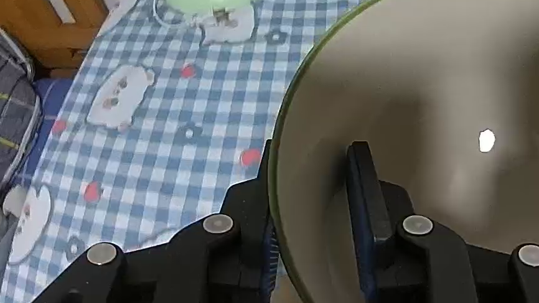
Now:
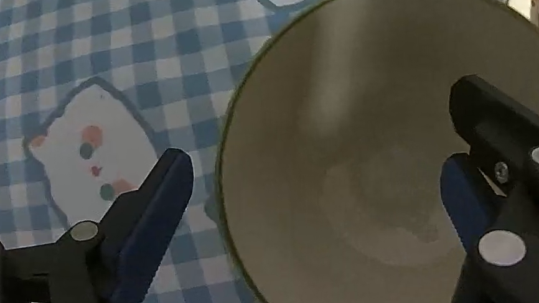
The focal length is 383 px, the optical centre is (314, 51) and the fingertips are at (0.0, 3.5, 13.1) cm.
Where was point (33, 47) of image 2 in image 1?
[144, 188]
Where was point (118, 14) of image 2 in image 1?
[207, 190]
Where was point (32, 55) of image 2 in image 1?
[142, 193]
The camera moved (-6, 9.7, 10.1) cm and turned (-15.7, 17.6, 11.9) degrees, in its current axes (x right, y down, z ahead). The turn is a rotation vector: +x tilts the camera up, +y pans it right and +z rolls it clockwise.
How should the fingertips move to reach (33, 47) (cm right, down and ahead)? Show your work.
Match in image 1: (144, 188)
Lens distortion: too large to triangulate
Estimated depth ≈ 21.0 cm
Right of the camera ≈ -19.2 cm
Down from the camera ≈ -0.3 cm
Offset = (right, down, depth) − fingertips = (-19.2, -0.3, 21.0) − (0.0, 3.5, 13.1) = (-19.2, -3.8, 7.9) cm
Would closing now pinch that exact spot? no
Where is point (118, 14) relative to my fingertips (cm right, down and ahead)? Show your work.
Match in image 1: (207, 190)
Lens distortion: too large to triangulate
Estimated depth ≈ 22.8 cm
Right of the camera ≈ -12.9 cm
Down from the camera ≈ -2.5 cm
Offset = (right, down, depth) − fingertips = (-12.9, -2.5, 22.8) − (0.0, 3.5, 13.1) = (-12.9, -6.0, 9.7) cm
Would closing now pinch that exact spot? no
